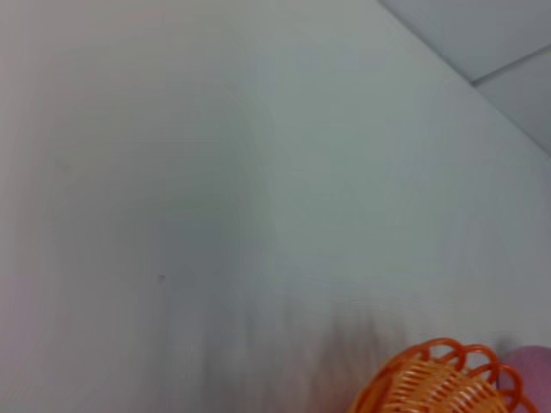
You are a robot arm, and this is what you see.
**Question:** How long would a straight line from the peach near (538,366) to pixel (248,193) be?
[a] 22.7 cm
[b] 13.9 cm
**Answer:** a

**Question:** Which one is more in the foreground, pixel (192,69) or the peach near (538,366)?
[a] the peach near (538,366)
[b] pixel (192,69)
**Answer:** b

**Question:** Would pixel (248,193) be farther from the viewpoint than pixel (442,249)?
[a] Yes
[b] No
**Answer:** b

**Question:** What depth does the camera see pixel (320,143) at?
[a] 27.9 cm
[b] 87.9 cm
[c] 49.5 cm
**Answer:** a

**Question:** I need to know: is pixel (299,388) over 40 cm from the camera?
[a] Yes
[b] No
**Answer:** b

